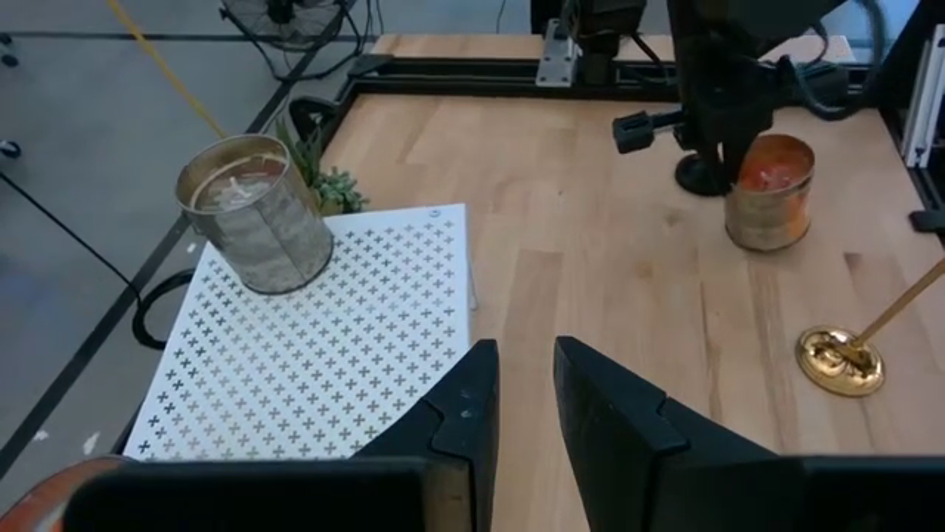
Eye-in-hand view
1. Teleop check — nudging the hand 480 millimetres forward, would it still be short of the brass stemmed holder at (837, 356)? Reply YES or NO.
NO
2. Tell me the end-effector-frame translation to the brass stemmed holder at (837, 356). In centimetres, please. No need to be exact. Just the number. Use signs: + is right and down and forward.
[30, 16, 27]
